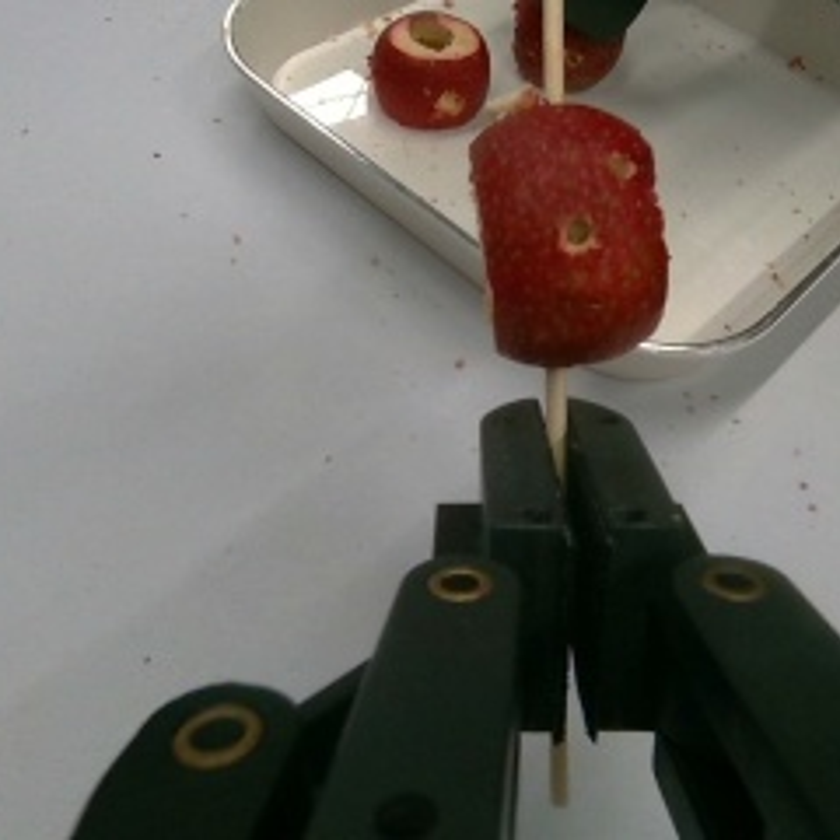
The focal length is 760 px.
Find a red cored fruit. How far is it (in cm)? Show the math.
Location: (428, 57)
Edge pixels: (372, 70), (488, 70)
Size in the image = 488 - 372 = 116 px
True size: about 2.8 cm
Distance from the camera = focal length * true size / size in the image = 760 * 2.8 / 116 = 18.3 cm
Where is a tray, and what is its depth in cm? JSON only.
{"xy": [799, 113], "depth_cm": 21.0}
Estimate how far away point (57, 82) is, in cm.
19.1
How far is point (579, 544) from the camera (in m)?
0.083
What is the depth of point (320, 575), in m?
0.128
